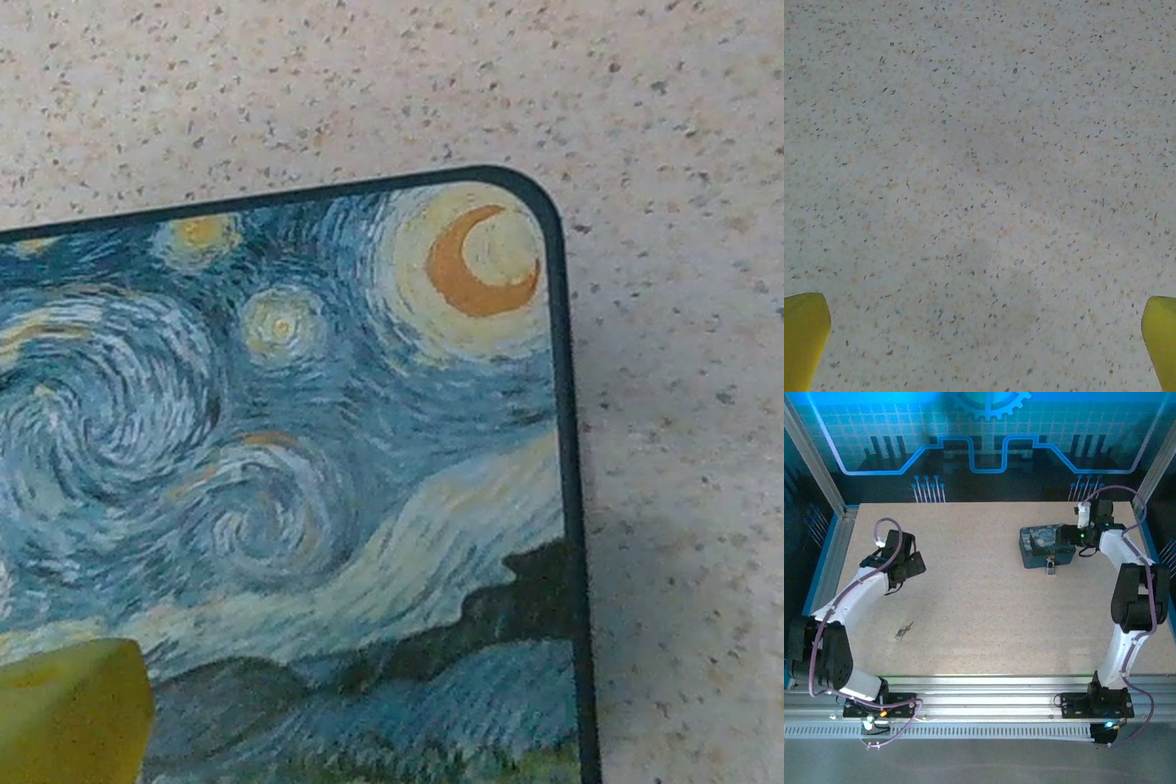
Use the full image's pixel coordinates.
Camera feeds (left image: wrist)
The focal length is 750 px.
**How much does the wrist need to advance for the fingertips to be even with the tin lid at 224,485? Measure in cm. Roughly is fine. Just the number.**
4

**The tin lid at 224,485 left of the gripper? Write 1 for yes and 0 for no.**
1

